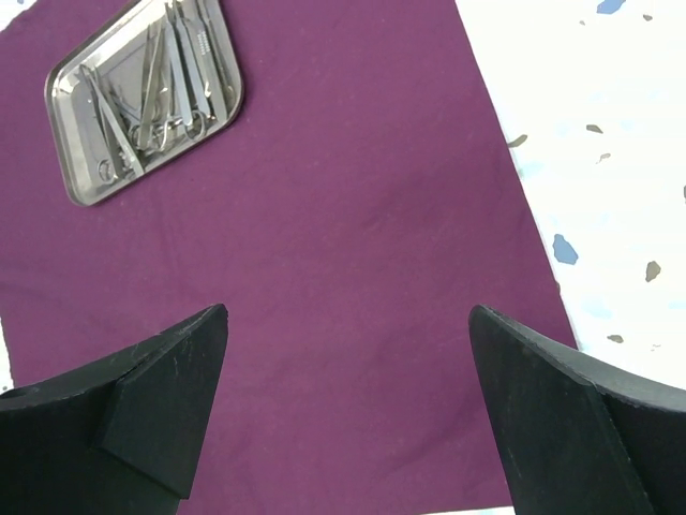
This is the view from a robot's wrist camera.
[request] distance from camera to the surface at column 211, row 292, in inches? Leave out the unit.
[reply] 14.9
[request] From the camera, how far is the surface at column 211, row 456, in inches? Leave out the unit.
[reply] 15.1
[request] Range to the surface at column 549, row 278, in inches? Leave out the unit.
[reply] 10.6
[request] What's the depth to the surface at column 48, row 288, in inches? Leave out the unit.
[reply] 18.8
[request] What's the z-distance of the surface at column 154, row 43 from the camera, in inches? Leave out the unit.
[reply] 16.0
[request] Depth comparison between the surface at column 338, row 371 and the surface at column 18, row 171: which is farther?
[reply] surface at column 18, row 171
